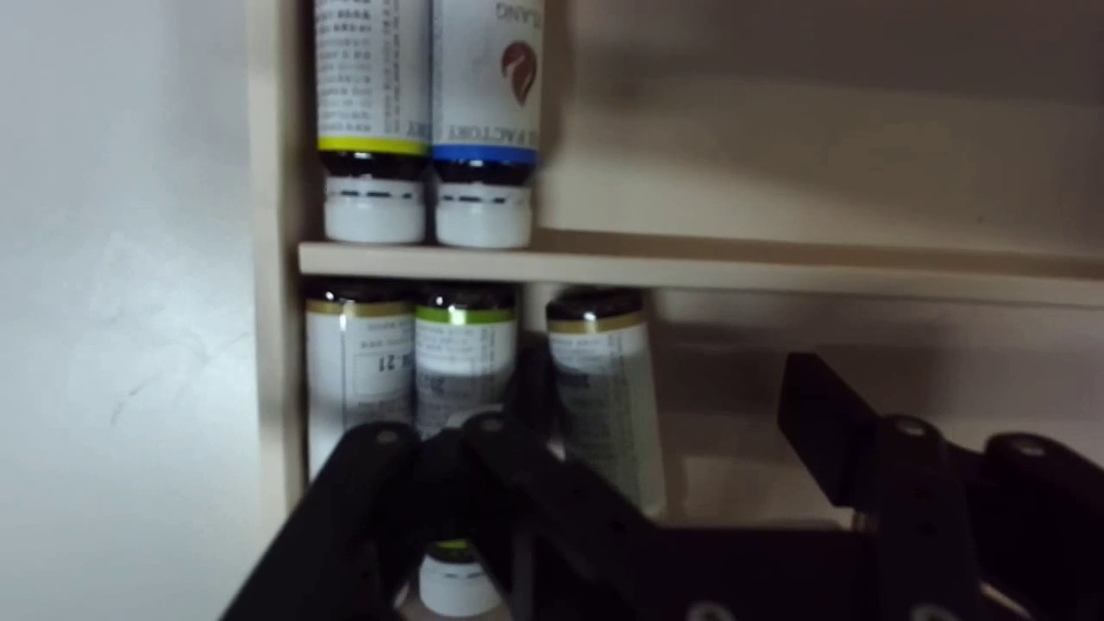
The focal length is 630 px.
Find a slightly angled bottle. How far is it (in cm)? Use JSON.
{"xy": [606, 398], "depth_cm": 14.5}
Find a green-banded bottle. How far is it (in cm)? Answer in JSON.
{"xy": [466, 354], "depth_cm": 14.0}
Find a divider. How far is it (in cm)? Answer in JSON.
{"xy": [733, 276], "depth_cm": 14.9}
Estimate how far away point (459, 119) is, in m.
0.131
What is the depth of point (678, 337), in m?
0.166
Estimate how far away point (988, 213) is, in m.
0.167
